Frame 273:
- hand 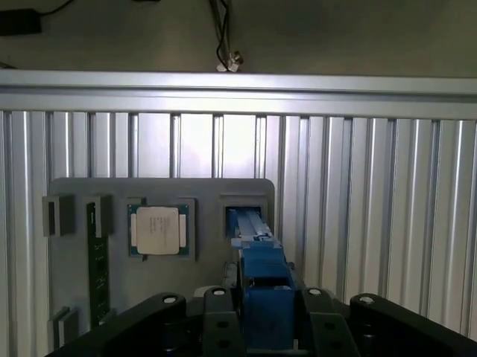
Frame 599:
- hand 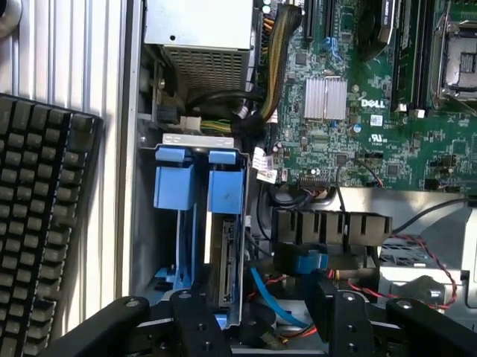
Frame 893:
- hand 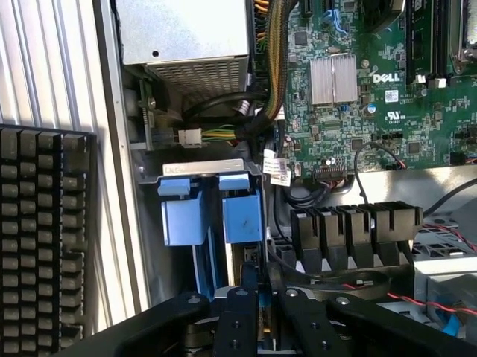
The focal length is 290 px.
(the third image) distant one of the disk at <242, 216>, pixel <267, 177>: pixel <267, 177>
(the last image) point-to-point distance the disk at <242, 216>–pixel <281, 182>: 8.7 centimeters
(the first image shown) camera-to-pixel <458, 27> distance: 105.9 centimeters
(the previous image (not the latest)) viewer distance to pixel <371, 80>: 31.9 centimeters
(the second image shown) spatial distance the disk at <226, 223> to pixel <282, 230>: 7.5 centimeters
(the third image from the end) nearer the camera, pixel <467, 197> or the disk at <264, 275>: the disk at <264, 275>
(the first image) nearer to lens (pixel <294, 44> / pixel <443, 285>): pixel <443, 285>
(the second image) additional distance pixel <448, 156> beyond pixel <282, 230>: 6.6 centimeters
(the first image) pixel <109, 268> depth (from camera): 27.5 centimeters
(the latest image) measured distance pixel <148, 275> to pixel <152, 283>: 0.9 centimeters
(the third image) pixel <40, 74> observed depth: 30.9 centimeters
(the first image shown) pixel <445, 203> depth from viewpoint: 27.1 centimeters
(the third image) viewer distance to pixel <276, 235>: 29.9 centimeters
